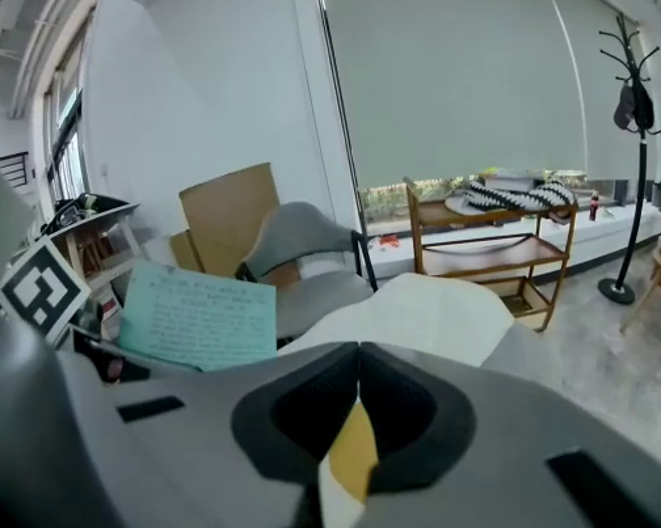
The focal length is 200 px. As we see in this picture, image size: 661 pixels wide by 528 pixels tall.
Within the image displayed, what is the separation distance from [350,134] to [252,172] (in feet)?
1.859

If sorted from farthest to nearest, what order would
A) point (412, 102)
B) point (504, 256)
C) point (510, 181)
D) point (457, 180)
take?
1. point (457, 180)
2. point (412, 102)
3. point (504, 256)
4. point (510, 181)

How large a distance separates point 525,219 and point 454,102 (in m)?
0.837

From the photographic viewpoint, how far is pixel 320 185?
94.7cm

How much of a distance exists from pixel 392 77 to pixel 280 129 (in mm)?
670

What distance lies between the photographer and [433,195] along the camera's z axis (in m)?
1.019

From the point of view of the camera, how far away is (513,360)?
0.407m

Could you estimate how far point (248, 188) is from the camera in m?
0.970

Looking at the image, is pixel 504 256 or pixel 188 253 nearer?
pixel 504 256

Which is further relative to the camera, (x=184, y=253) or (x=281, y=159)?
(x=184, y=253)

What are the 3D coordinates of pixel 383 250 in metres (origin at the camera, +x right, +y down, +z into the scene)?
(0.312, -0.076, 1.131)

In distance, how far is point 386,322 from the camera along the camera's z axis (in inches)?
24.61

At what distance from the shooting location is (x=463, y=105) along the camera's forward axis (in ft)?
2.457

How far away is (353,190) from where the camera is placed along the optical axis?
95.5 centimetres

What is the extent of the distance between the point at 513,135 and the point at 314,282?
1461mm

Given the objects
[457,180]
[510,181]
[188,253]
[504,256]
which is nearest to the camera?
[510,181]

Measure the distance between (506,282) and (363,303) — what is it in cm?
99.9

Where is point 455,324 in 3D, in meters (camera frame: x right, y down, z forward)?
(0.395, 0.202, 0.550)

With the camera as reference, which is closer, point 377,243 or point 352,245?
point 352,245

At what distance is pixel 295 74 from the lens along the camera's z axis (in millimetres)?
719

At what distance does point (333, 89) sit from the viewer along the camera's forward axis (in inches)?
30.04

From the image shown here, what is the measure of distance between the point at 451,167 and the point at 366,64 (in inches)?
29.75

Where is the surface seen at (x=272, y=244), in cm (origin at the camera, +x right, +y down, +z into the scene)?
(-28.3, -9.2, 94.3)
